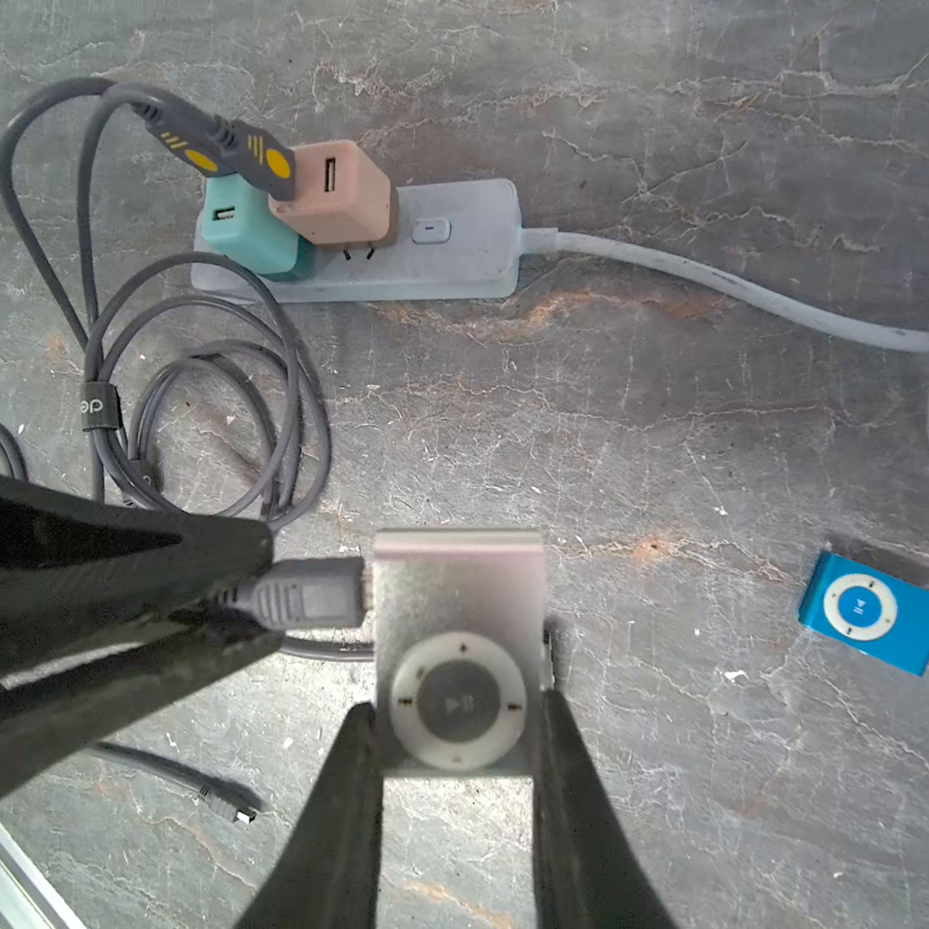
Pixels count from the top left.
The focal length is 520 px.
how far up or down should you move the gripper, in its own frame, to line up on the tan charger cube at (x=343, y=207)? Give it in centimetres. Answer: 7.6 centimetres up.
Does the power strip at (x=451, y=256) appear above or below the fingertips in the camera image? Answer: Above.
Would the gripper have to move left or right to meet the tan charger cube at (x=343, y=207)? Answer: Left.
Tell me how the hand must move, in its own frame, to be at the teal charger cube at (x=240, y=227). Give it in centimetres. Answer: 8.6 centimetres to the left, 6.9 centimetres up and 16.6 centimetres forward.
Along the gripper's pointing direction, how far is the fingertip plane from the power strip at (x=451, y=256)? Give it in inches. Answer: Approx. 7.2 inches.
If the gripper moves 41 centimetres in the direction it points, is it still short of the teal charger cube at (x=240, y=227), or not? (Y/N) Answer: N.
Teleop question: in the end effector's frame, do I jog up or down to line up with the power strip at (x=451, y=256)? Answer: Up.
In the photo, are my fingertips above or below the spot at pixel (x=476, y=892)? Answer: Above.
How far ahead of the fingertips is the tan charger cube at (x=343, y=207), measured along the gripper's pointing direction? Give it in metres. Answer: Approx. 0.160 metres.
